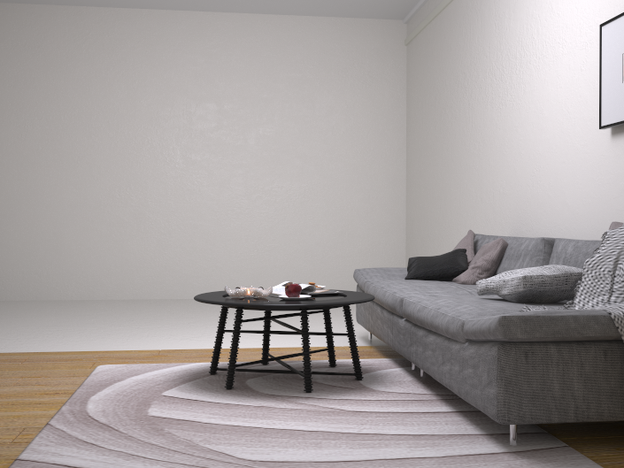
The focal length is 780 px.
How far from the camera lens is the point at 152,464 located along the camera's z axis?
8.67 feet

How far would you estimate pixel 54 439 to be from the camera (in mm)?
2952

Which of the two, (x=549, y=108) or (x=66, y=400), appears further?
(x=549, y=108)

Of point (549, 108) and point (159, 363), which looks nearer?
point (159, 363)

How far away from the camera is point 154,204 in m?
8.74

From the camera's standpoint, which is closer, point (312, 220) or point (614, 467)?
point (614, 467)

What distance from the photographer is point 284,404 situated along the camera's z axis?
350cm

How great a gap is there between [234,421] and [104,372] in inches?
52.5

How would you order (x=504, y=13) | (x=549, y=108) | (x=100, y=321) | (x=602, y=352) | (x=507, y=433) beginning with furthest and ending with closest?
(x=100, y=321)
(x=504, y=13)
(x=549, y=108)
(x=507, y=433)
(x=602, y=352)

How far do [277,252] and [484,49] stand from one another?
3567 millimetres

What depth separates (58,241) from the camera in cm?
863

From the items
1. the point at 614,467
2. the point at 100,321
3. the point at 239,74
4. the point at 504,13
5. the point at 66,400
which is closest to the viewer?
the point at 614,467

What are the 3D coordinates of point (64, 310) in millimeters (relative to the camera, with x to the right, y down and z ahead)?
(-2382, 732, 7635)

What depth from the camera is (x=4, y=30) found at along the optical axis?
8543mm

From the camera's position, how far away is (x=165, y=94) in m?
8.74

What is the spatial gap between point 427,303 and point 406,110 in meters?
5.54

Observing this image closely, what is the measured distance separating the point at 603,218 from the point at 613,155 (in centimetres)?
36

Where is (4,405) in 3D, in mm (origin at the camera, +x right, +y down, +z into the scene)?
(-1369, 766, 3554)

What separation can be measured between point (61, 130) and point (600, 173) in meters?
6.13

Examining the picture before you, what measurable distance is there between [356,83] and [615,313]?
6549 mm

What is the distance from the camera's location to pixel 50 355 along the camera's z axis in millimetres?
4920

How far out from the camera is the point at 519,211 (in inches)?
220

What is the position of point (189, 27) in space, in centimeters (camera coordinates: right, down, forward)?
(-136, -230, 877)
